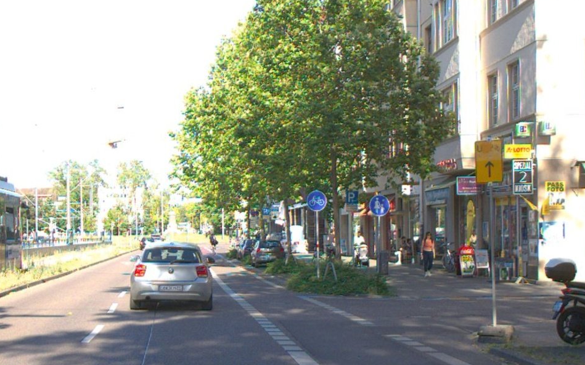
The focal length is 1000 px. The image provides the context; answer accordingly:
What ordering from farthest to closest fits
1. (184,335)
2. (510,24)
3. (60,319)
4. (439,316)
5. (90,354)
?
(510,24)
(439,316)
(60,319)
(184,335)
(90,354)

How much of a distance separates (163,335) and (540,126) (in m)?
18.5

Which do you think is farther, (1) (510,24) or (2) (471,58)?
(2) (471,58)

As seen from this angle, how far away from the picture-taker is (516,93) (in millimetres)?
33884

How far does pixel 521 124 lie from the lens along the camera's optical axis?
32443 millimetres

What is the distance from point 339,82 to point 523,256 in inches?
320

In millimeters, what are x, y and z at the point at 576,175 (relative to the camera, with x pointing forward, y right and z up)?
(31078, 8536, 191)

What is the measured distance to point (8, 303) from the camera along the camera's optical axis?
23557mm

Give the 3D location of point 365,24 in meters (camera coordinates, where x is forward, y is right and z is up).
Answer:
(30.66, 2.17, 4.55)

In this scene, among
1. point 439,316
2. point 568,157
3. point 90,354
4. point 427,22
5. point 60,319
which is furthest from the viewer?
point 427,22

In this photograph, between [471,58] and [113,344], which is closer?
[113,344]

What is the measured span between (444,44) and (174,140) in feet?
84.0

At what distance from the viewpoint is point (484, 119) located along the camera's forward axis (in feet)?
120

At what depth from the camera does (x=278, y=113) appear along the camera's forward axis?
106ft

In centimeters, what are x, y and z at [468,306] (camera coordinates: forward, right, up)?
(2346, 407, -275)

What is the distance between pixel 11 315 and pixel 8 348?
626 cm

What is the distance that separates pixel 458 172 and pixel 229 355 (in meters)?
25.8

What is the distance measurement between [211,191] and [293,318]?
38215mm

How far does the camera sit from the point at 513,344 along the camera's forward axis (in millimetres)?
13635

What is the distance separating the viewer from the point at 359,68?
98.9ft

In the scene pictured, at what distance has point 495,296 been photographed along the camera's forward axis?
27.8 metres

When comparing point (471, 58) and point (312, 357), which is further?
point (471, 58)

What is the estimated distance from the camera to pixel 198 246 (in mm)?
20976
